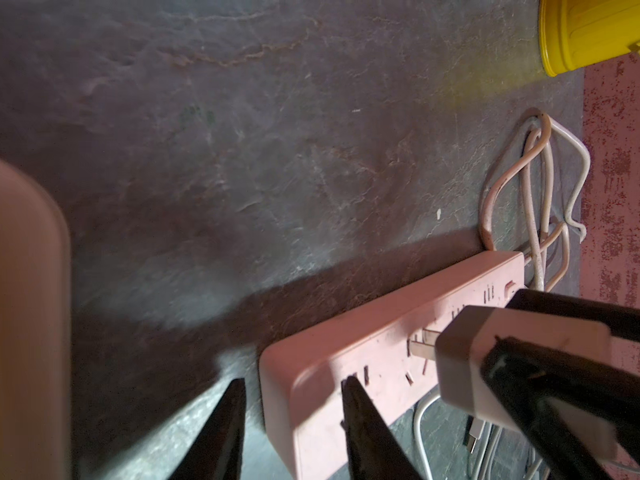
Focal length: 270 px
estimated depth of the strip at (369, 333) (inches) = 4
